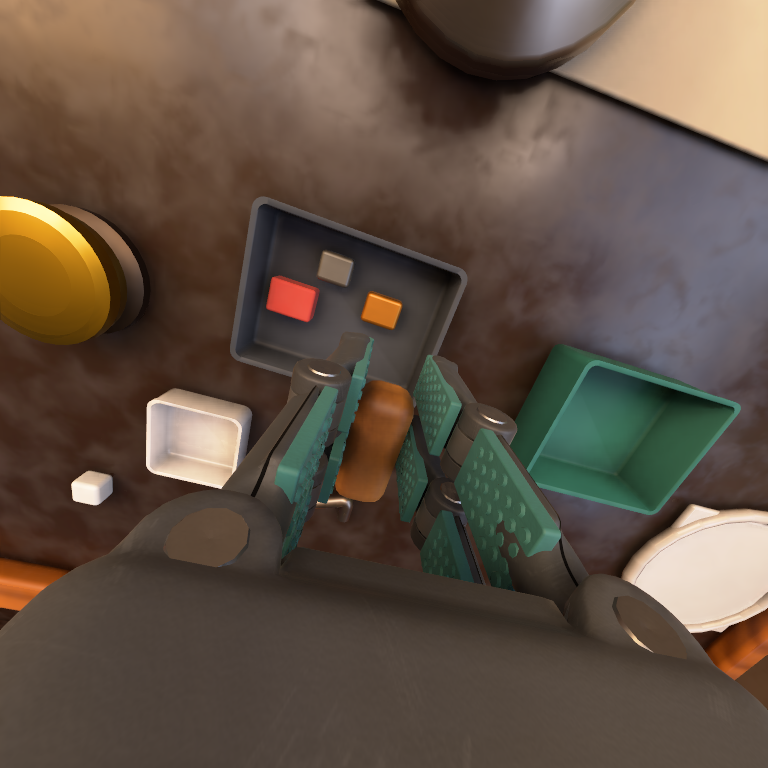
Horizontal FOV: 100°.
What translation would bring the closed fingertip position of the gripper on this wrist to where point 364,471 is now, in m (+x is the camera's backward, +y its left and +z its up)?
(-0.004, 0.008, -0.024)

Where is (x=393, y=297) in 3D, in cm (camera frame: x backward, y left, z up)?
(-30.1, -0.9, 8.2)

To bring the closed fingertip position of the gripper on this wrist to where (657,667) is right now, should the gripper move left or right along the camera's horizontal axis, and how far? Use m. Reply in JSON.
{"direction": "right", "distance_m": 0.030}

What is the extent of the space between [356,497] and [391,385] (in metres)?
0.051

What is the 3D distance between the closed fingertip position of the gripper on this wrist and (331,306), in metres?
0.203

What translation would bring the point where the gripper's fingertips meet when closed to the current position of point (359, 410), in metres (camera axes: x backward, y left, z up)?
(0.004, 0.010, 0.002)

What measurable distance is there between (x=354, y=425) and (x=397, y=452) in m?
0.021

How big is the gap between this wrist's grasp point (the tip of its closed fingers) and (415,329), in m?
0.199

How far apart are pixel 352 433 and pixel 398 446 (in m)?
0.020

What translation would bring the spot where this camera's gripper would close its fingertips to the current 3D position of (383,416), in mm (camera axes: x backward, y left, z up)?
(6, 0, 0)

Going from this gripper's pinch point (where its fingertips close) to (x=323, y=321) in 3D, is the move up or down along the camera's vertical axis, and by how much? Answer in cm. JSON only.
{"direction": "up", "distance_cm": 7.4}

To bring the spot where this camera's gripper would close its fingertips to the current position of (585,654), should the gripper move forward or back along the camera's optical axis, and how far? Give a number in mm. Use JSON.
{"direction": "back", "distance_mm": 94}

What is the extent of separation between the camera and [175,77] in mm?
243

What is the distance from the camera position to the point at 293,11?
0.229 meters

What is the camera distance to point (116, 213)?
27.8 cm

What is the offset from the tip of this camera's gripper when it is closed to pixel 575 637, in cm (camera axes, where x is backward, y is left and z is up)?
(9.1, -2.2, -1.7)

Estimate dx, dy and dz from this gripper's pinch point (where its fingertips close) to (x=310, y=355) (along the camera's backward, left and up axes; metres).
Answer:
(-0.195, 0.075, 0.042)

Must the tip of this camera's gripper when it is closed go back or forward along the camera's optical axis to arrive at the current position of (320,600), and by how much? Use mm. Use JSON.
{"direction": "back", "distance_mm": 97}

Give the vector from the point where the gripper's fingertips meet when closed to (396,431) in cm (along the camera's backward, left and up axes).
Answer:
(0.3, -0.5, -0.6)

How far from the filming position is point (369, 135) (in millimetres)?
257
